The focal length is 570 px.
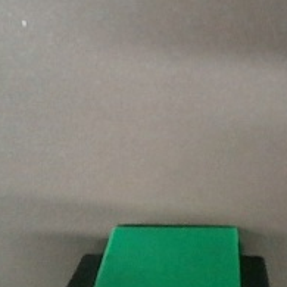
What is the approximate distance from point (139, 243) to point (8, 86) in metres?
0.05

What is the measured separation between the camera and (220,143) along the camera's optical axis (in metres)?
0.15

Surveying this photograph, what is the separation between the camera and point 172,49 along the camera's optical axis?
0.14 m

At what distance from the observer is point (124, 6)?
141mm

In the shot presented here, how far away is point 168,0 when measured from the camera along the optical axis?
0.457 ft

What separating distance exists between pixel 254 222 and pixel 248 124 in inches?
1.15

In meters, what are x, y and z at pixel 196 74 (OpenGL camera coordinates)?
(0.014, 0.018, -0.145)

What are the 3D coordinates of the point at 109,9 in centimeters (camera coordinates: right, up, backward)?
(-0.8, 3.4, -14.2)

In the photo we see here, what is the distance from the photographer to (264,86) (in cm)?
14.4

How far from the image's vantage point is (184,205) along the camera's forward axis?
15.9 cm

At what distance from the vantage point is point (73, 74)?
15.0 cm

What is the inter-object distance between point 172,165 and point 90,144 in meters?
0.02

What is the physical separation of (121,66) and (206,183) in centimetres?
3.9

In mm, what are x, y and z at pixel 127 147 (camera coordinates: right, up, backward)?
(-4, -1, -155)

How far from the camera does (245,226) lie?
159mm

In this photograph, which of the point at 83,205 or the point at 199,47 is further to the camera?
the point at 83,205

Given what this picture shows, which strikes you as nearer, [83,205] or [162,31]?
[162,31]

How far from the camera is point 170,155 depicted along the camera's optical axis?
0.15 m

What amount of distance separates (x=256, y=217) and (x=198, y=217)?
1.6 cm

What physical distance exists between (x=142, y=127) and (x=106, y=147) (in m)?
0.01
